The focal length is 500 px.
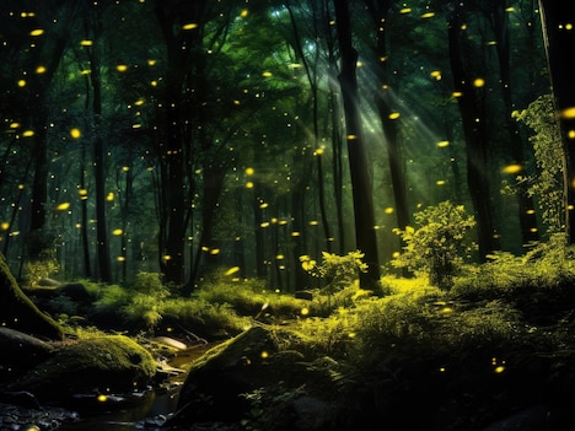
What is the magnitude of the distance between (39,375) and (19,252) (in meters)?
37.8

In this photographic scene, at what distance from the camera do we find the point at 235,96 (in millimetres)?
21719

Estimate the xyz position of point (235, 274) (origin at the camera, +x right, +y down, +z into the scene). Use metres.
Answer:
(-2.97, 3.35, 28.02)

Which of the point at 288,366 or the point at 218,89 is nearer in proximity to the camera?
the point at 288,366

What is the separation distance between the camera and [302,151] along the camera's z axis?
2836 cm

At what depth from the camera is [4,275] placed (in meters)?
8.31

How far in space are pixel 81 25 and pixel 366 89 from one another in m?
15.8

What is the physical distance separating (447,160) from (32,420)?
100 ft

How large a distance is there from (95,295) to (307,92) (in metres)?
18.2

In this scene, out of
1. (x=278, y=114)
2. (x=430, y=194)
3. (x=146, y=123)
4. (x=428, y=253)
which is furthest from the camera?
(x=430, y=194)

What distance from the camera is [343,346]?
238 inches

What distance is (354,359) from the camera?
556 cm

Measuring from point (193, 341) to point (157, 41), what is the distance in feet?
56.2

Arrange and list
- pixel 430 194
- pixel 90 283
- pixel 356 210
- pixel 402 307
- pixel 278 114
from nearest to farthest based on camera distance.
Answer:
1. pixel 402 307
2. pixel 356 210
3. pixel 90 283
4. pixel 278 114
5. pixel 430 194

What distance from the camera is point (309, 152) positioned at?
28390 millimetres

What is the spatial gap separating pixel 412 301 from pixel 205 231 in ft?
53.7

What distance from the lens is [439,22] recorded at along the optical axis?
25870 millimetres

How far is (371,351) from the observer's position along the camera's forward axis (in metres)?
5.56

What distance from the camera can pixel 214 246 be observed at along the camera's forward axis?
29.7 metres

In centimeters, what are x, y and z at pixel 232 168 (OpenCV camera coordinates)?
(-279, -237, 2511)

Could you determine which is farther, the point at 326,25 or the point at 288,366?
the point at 326,25

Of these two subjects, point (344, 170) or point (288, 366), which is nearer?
point (288, 366)

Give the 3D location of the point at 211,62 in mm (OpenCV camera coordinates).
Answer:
(-3305, -6709, 21520)
